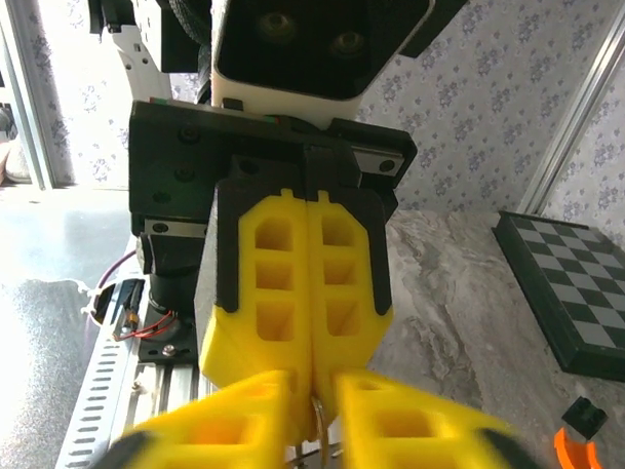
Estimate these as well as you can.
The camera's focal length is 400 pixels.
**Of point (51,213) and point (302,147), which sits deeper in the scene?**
point (51,213)

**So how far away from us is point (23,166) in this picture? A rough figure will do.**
0.70 m

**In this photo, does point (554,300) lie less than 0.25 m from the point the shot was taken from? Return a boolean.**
false

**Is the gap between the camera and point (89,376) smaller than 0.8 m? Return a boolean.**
true

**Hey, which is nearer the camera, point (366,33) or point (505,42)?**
point (366,33)

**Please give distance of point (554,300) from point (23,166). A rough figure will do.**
0.90 m

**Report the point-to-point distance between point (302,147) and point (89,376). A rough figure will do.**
0.42 m

